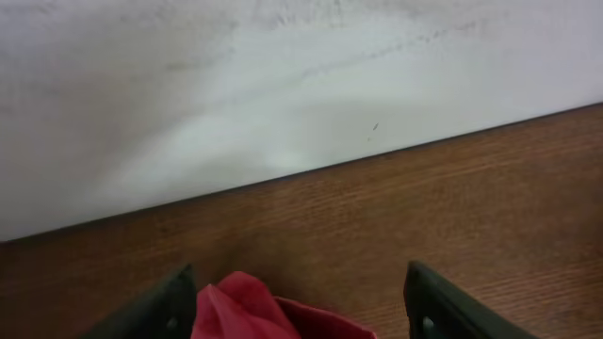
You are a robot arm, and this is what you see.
### i need the depth for pixel (431,234)
[mm] Leave out the unit.
176

### Does pixel (547,98) appear deeper in the image than pixel (159,318)? (Y/N)
Y.

### Depth reading at pixel (53,296), in mm? Leave out the unit.
183

### Which has more distance from the camera: pixel (292,304) or pixel (90,60)?
pixel (292,304)

### Can you tell how far pixel (533,265) is from the camera, in mm? Leave out the unit.
164

